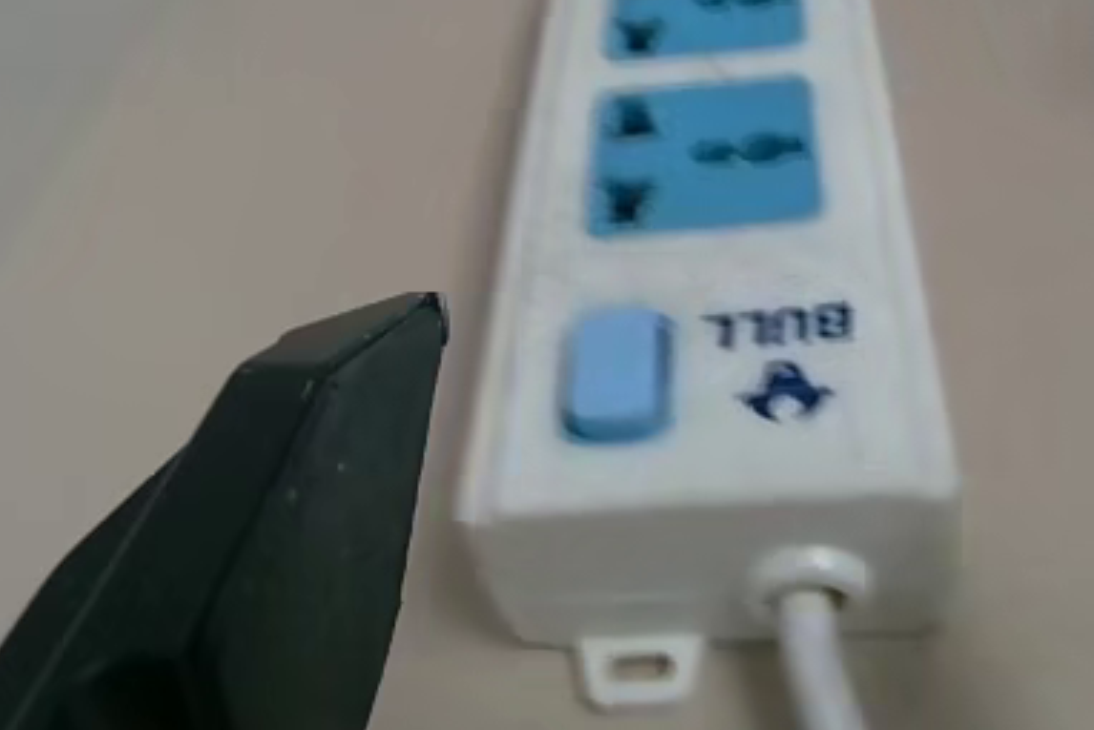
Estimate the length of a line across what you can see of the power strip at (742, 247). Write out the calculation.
Physical size ~ 5.6 cm
Endpoints: (497, 292), (909, 218)
Size in the image = sqrt((909 - 497)**2 + (292 - 218)**2) = 419 px
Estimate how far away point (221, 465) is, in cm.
6.9
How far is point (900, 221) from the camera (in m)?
0.151
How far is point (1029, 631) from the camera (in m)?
0.143
